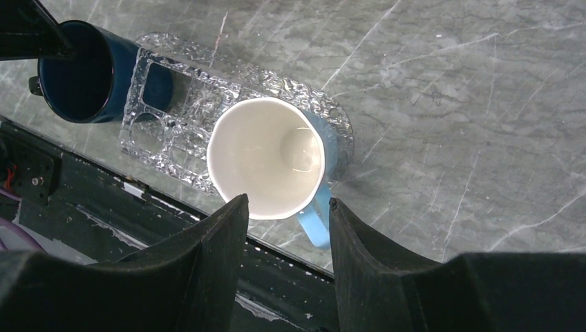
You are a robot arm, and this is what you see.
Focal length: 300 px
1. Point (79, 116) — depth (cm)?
28.2 centimetres.
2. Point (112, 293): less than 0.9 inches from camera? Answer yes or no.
No.
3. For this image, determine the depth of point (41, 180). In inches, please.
The depth is 15.5 inches.
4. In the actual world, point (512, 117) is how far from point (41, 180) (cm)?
54.9 centimetres
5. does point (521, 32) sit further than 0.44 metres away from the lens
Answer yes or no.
No.
